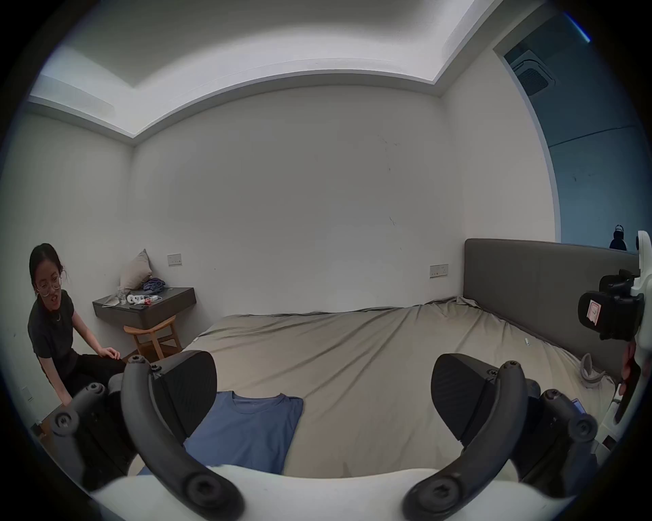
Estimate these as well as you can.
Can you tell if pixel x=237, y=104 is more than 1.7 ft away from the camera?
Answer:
yes
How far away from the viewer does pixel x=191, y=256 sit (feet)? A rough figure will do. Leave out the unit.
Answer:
4
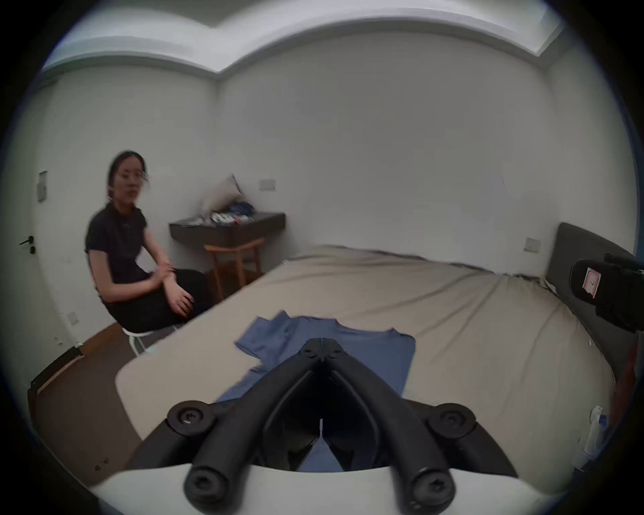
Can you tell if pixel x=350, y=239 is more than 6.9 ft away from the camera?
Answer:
no
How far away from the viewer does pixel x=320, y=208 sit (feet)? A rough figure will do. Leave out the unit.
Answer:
5
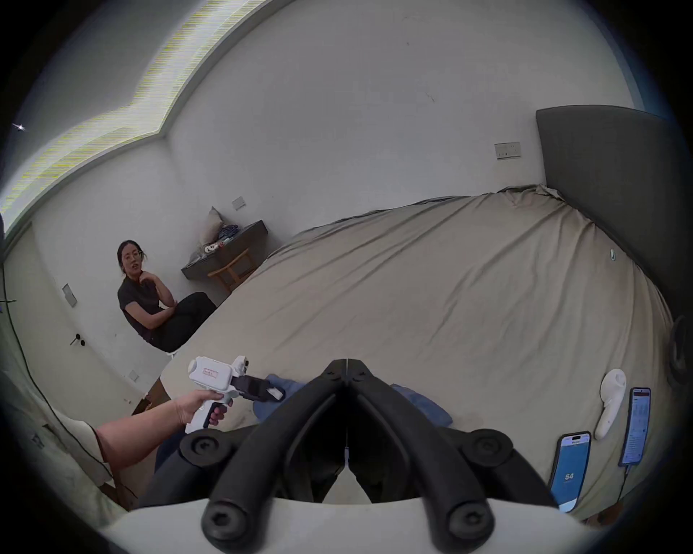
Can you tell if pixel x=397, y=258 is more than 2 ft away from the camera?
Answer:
yes
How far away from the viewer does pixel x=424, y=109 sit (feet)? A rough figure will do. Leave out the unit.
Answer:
3
